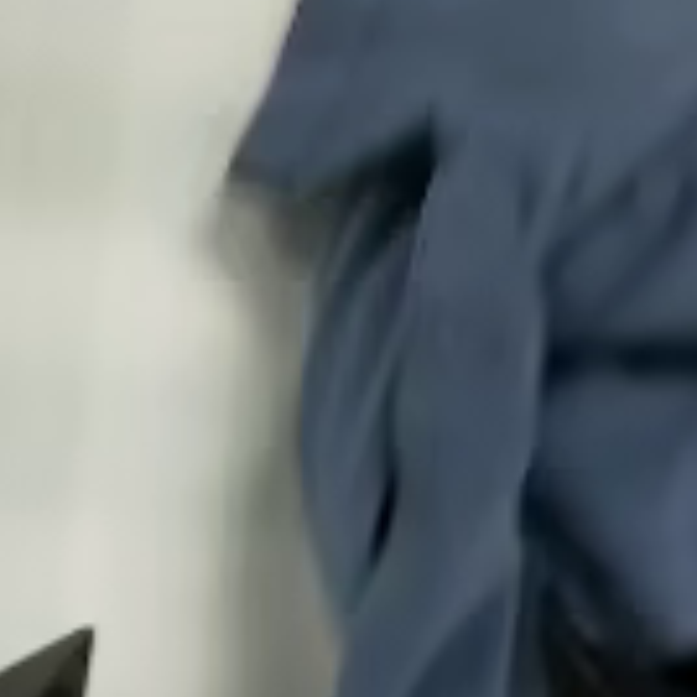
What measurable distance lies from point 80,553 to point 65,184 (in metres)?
0.106

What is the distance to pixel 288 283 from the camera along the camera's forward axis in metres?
0.346

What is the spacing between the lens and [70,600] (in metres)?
0.320

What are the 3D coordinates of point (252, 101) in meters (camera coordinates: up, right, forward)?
(0.073, -0.029, 0.357)

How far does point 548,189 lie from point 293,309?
79 millimetres

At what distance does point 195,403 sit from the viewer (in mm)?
336

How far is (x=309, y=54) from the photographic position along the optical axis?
1.132 ft

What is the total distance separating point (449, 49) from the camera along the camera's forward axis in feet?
1.121

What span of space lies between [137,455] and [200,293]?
0.163ft

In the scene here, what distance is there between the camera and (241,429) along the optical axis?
33.5 centimetres

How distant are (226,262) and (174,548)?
8.3 cm

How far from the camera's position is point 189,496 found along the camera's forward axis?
330 millimetres

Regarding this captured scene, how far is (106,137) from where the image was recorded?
13.71 inches

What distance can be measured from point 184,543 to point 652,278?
146 mm

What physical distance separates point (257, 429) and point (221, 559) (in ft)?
0.125

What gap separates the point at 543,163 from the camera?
325mm

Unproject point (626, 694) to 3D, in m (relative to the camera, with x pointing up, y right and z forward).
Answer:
(-0.048, 0.038, 0.163)

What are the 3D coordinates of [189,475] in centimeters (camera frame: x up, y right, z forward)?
(-3.6, -4.4, 33.1)
